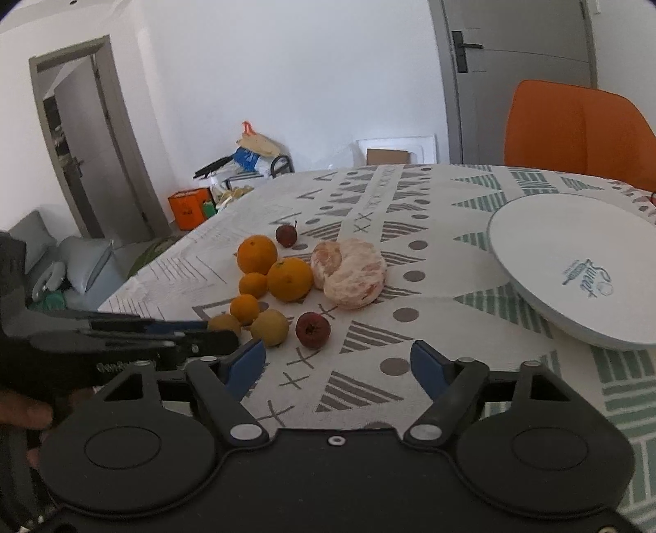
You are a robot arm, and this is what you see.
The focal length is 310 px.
<question>Less than 40 centimeters between the lens and the peeled citrus located at (x=349, y=273)? Return JSON.</question>
<answer>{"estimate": true}</answer>
<question>At what distance from the camera does the white plate located at (x=574, y=263) appear, in cm? Return JSON.</question>
<answer>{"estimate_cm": 21}</answer>
<question>Would you say the spot at pixel (x=360, y=402) lies more than 20 centimeters from where the camera is? Return JSON.</question>
<answer>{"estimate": false}</answer>
<question>Please tell me the depth of the spot at pixel (x=296, y=62) as seen from the camera. Give it in cm. Return JSON.</question>
<answer>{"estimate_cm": 150}</answer>
<question>Taking 400 centimeters as the threshold, is the spot at pixel (x=89, y=147) beyond it from the camera? Return JSON.</question>
<answer>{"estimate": false}</answer>
<question>Which is closest to the camera between the spot at pixel (x=228, y=148) and the spot at pixel (x=478, y=125)? Return JSON.</question>
<answer>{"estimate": "spot at pixel (x=478, y=125)"}</answer>
